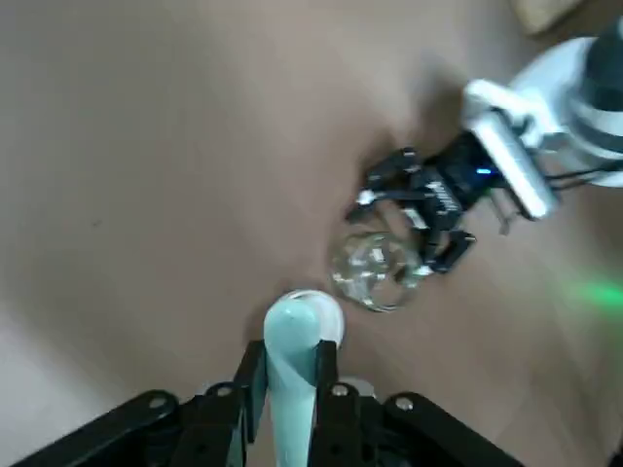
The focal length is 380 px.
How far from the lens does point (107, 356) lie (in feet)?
1.07

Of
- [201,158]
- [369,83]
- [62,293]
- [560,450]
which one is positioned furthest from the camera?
[560,450]

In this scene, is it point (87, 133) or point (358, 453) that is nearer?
point (358, 453)

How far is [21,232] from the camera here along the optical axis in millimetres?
294

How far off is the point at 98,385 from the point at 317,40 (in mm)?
397

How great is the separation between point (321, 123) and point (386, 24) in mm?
151

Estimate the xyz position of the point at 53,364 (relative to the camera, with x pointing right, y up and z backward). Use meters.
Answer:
(-0.213, -0.103, -0.307)

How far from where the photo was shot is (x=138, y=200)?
0.33 meters

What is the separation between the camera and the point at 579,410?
2.177 feet

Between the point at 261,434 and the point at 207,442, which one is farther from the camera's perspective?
the point at 261,434

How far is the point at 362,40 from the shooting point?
0.43 metres

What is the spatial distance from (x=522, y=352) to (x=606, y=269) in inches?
10.48

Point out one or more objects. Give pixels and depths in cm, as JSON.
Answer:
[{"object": "green spoon", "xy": [291, 390], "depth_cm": 14.5}, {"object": "pale turquoise spoon", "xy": [291, 365], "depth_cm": 14.3}]

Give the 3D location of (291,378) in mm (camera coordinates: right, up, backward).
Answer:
(-8, -53, -144)

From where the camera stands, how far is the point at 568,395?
647 millimetres

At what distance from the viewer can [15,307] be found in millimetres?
294

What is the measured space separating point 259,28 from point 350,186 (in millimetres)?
186

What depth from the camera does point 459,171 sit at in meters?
0.40
